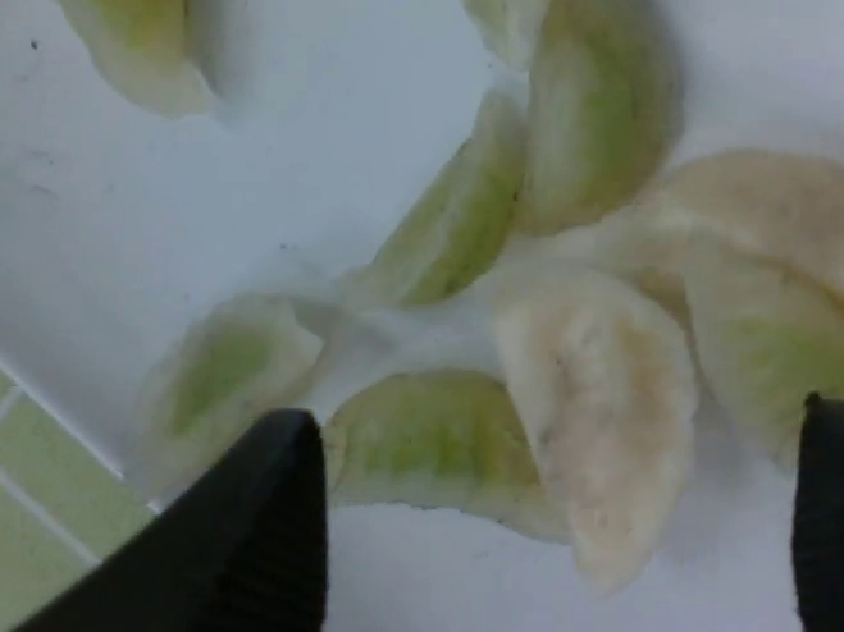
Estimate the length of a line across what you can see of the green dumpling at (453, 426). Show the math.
True size ~ 2.7 cm
Endpoints: (440, 507), (463, 369)
Size in pixels = sqrt((463 - 440)**2 + (507 - 369)**2) = 140 px
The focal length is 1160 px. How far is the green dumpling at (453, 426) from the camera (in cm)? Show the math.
Depth = focal length * true size / size in pixels = 1160 * 2.7 / 140 = 22.4 cm
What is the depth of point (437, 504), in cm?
22.3
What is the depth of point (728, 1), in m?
0.199
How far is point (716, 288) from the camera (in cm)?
19.8
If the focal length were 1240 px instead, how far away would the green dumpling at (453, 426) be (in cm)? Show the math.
Depth = focal length * true size / size in pixels = 1240 * 2.7 / 140 = 23.9 cm
